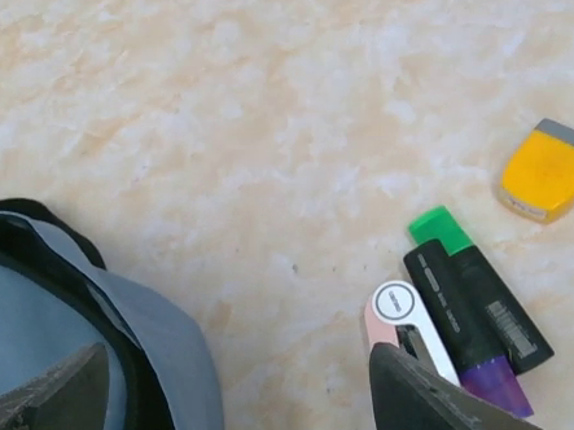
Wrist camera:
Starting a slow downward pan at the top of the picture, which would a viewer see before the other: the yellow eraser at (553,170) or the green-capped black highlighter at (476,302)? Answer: the yellow eraser
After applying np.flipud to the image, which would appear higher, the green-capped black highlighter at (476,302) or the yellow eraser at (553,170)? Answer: the green-capped black highlighter
